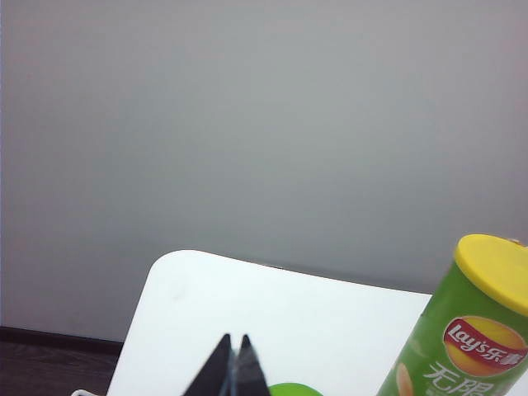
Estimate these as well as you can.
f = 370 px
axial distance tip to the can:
9 centimeters.
